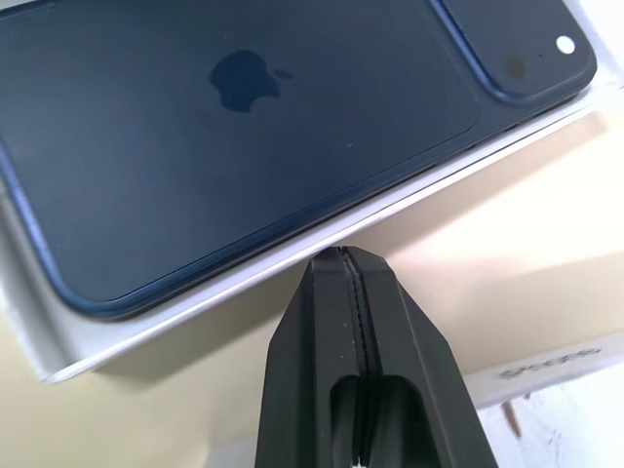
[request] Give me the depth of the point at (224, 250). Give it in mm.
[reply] 90 mm.
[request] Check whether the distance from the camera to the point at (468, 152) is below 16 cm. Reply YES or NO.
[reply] YES.
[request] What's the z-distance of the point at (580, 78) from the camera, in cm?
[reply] 12.4 cm.
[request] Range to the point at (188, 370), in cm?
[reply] 10.9 cm.
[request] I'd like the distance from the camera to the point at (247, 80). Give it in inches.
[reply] 3.9 in.
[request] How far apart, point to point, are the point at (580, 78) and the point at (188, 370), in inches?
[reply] 6.0 in.
